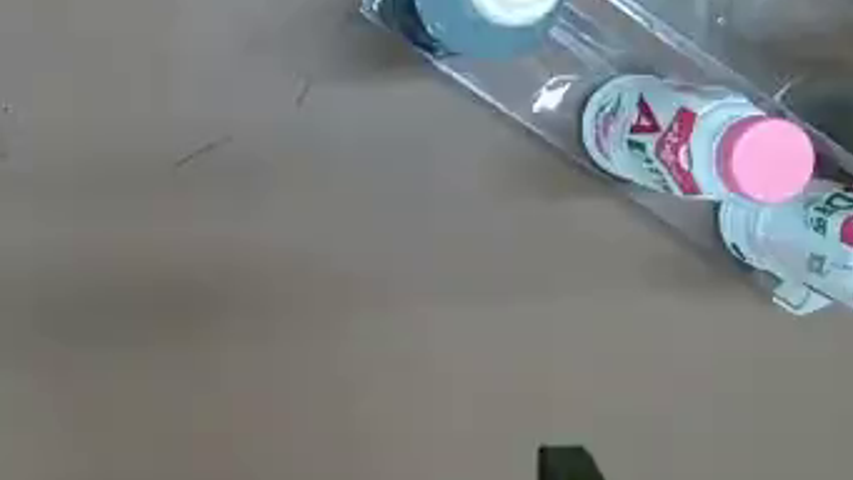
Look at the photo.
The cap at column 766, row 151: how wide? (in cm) 4
